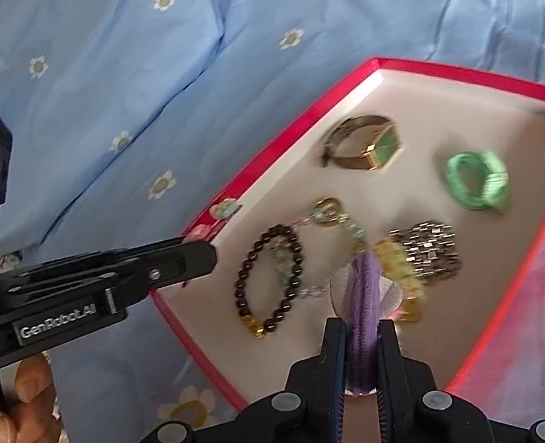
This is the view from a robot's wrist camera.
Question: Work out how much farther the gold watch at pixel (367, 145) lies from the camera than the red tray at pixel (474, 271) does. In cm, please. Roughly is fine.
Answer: 8 centimetres.

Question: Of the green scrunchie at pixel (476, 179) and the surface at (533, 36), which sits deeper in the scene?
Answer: The surface at (533, 36).

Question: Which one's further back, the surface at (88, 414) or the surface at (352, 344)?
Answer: The surface at (88, 414).

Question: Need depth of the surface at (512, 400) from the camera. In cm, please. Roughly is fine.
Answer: 12 centimetres.

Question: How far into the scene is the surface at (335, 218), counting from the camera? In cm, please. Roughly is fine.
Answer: 25 centimetres.

